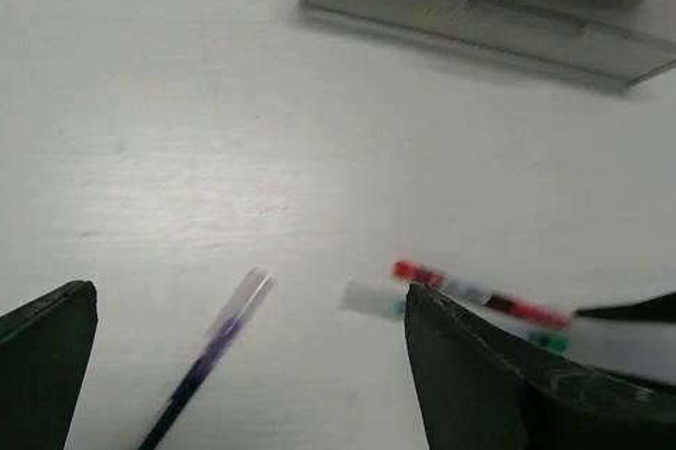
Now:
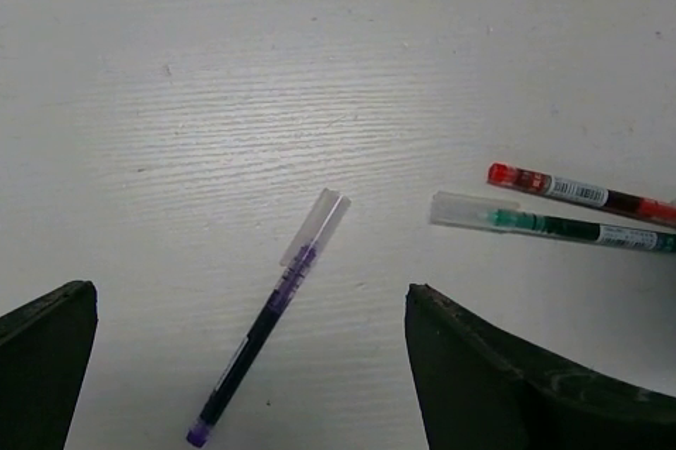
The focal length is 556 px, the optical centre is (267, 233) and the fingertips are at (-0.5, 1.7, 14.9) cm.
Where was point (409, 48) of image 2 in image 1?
[336, 153]
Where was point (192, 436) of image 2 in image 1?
out of view
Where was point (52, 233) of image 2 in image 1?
out of view
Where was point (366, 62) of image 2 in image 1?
[298, 161]
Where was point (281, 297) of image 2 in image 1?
[204, 365]
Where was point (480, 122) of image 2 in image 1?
[390, 223]
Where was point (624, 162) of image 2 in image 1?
[504, 269]
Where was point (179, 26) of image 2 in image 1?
[136, 110]
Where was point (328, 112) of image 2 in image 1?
[262, 200]
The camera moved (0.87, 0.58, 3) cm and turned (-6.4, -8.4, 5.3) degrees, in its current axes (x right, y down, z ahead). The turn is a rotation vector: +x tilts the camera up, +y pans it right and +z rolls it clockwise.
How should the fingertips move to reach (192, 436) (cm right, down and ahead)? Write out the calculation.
Match in image 1: out of view, so can't triangulate
Estimated depth ~ 26.5 cm
Right of the camera = (x - centre x) * depth / focal length = (192 - 267) * 26.5 / 556 = -3.6 cm
Down from the camera = (y - centre y) * depth / focal length = (436 - 233) * 26.5 / 556 = 9.7 cm
From the fingertips = (right, down, depth) - fingertips = (-3.6, 9.7, 26.5) - (-0.5, 1.7, 14.9) = (-3.1, 8.0, 11.6) cm
Would closing now pinch that exact spot? no
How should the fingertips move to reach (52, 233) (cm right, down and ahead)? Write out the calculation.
Match in image 1: out of view, so can't triangulate
Estimated depth ~ 27.3 cm
Right of the camera = (x - centre x) * depth / focal length = (52 - 267) * 27.3 / 556 = -10.6 cm
Down from the camera = (y - centre y) * depth / focal length = (233 - 233) * 27.3 / 556 = 0.0 cm
From the fingertips = (right, down, depth) - fingertips = (-10.6, 0.0, 27.3) - (-0.5, 1.7, 14.9) = (-10.1, -1.7, 12.4) cm
Would closing now pinch that exact spot? no
